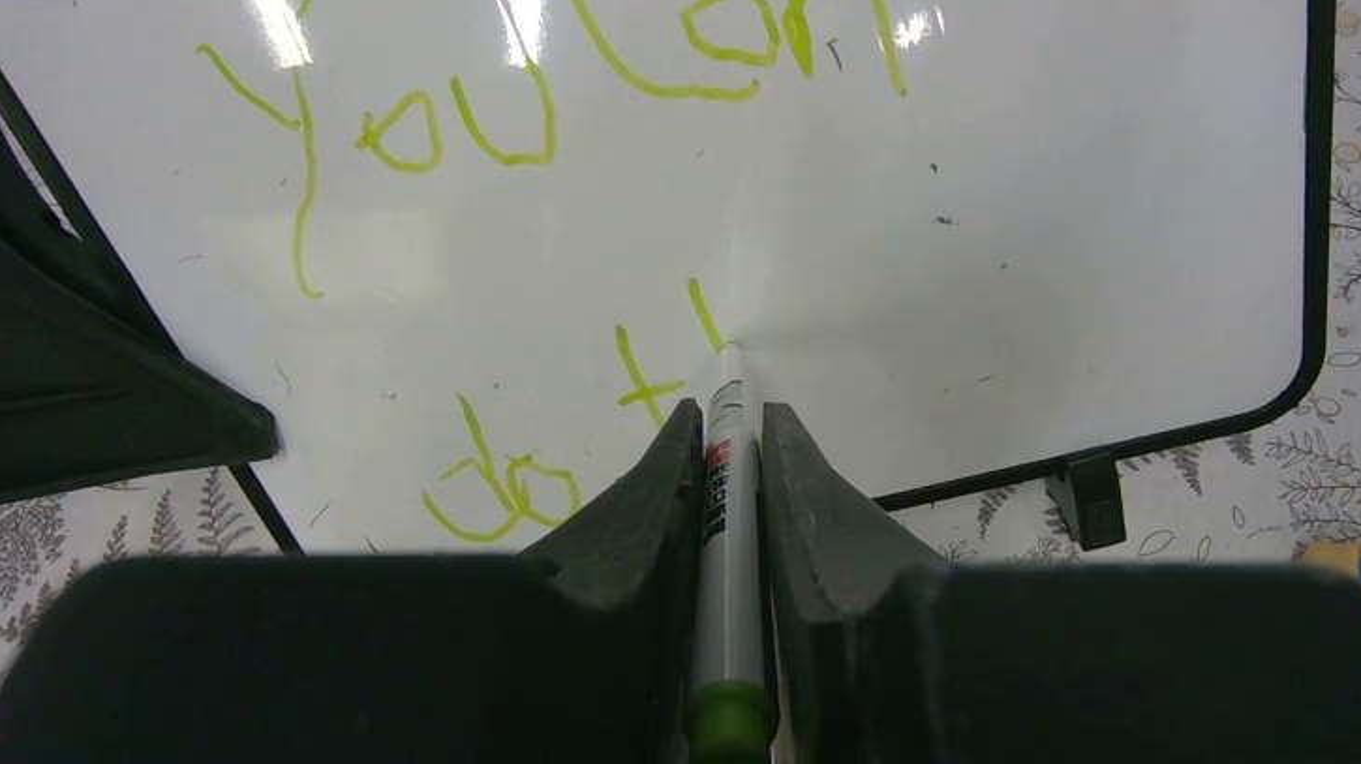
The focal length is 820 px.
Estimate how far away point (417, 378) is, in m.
0.218
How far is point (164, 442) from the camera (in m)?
0.215
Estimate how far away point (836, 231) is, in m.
0.200
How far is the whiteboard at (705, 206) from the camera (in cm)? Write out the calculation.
Physical size ≈ 29.8 cm
Edge pixels: (89, 206), (1303, 206)
Size in pixels = 1303 − 89 = 1214 px
Distance = focal length × physical size ÷ size in pixels = 820 × 29.8 ÷ 1214 = 20.1 cm
